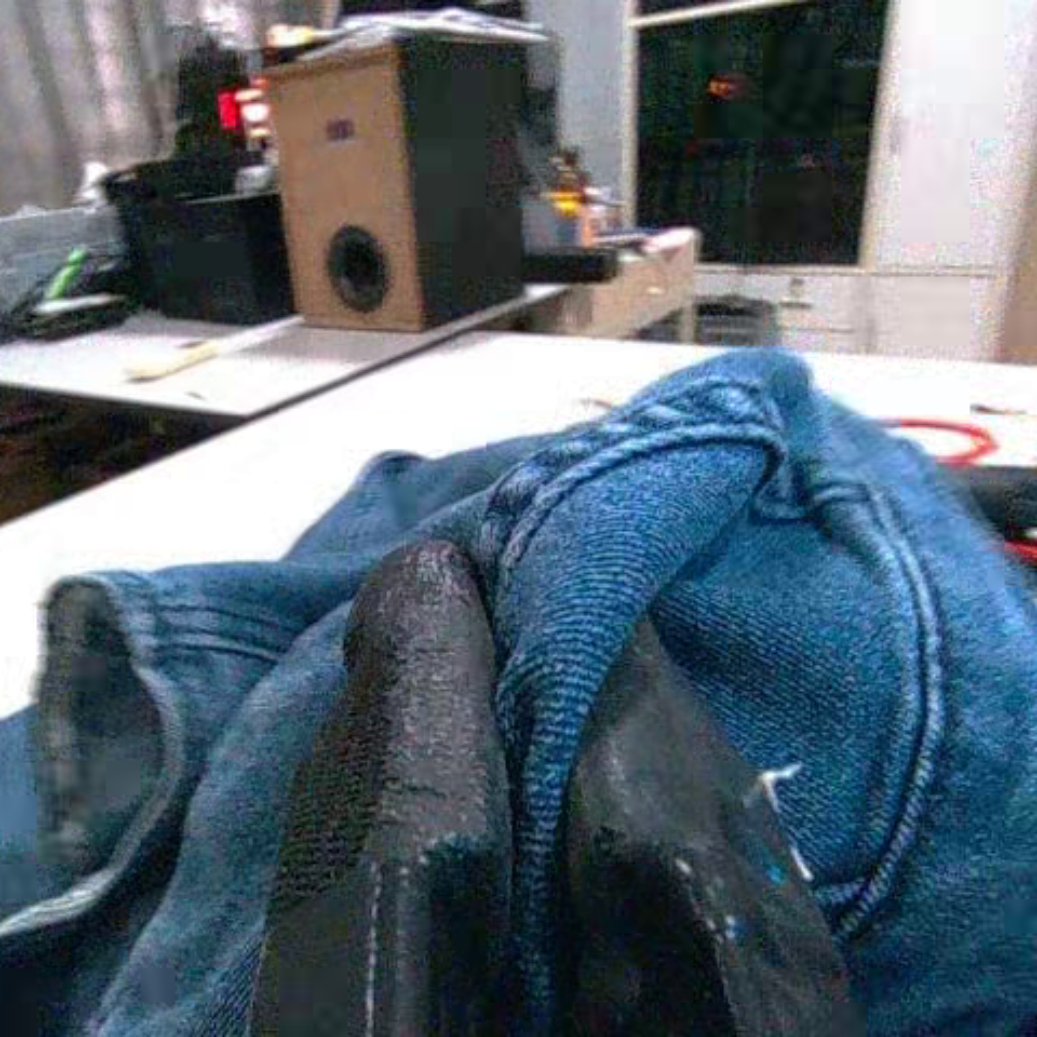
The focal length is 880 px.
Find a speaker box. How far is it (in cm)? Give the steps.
Location: (396, 135)
Edge pixels: (396, 42), (396, 329)
Apparent span = 329 - 42 = 287 px
True span: about 31.6 cm
Depth = focal length * true span / apparent span = 880 * 31.6 / 287 = 96.9 cm
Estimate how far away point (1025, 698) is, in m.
0.09
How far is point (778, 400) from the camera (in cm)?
10.5
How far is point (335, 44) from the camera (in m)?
1.01
